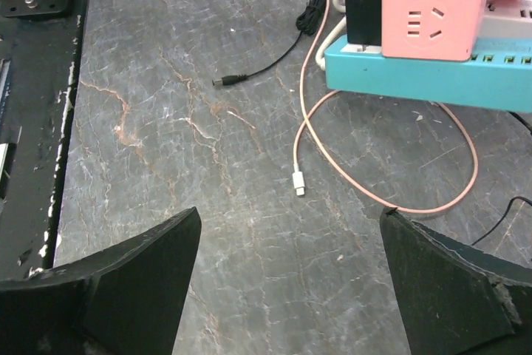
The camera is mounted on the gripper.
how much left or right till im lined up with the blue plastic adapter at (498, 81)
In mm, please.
137 millimetres right

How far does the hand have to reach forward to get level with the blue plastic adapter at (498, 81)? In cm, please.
About 10.0 centimetres

